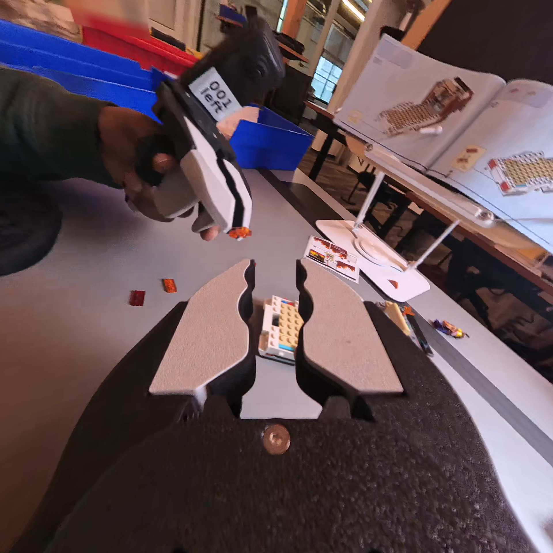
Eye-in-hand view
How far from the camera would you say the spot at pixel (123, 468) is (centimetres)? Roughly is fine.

5 centimetres

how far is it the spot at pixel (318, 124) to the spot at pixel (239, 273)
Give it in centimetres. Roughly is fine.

233 centimetres

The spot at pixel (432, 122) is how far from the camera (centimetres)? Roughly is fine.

33 centimetres

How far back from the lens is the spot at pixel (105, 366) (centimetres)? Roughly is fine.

16 centimetres

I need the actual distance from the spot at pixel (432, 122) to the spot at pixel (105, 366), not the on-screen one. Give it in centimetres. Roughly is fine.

47 centimetres

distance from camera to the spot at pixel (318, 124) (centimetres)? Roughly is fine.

200 centimetres

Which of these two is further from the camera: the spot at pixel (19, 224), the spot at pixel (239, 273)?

the spot at pixel (19, 224)

